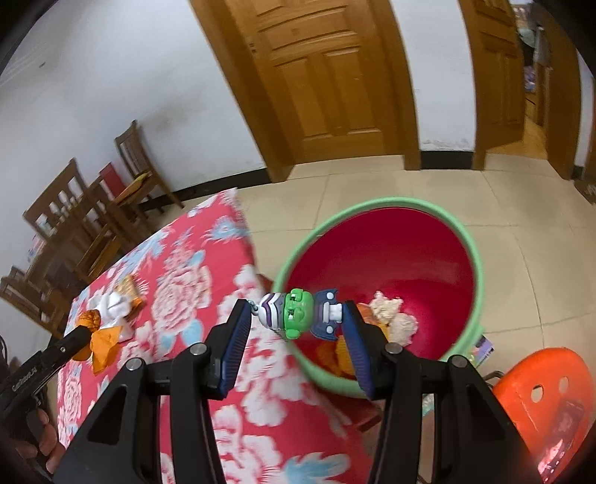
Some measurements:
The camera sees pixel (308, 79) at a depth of 111.7 cm.
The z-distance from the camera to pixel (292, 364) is 17.9 cm.
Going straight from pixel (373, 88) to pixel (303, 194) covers 79.6 cm.
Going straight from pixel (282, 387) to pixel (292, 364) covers 2.3 cm.
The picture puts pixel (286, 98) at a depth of 125.0 cm.
